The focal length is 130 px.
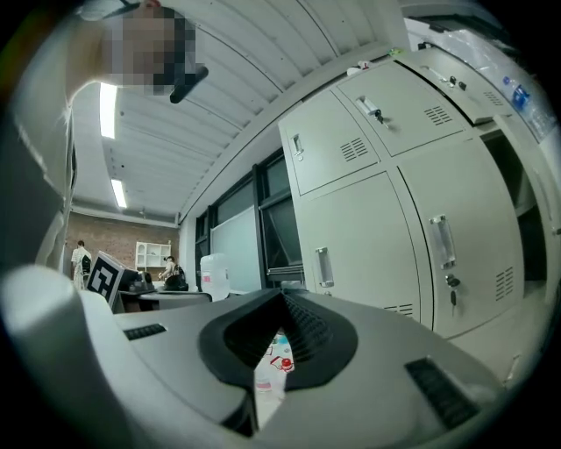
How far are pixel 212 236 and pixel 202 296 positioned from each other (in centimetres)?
271.9

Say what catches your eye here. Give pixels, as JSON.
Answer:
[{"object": "handle", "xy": [443, 241]}]

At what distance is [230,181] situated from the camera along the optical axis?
6.883 ft

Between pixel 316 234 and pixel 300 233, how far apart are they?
0.182 ft

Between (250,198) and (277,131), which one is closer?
(277,131)

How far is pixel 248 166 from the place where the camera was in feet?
6.015

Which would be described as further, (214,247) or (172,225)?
(172,225)

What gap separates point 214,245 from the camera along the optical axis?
2453 mm

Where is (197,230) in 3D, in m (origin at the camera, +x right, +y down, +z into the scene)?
(-2.241, 0.190, 3.183)

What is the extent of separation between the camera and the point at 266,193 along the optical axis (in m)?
1.754

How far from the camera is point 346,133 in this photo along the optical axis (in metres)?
0.340

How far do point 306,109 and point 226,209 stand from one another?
232.3cm

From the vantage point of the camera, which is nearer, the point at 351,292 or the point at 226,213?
the point at 351,292

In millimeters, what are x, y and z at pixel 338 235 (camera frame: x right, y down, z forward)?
(149, 32, 328)

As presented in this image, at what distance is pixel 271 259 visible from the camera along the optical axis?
145.7 centimetres

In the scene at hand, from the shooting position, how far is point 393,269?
0.232 metres

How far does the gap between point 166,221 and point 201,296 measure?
14.843 feet

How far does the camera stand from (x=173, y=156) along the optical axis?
158.8cm
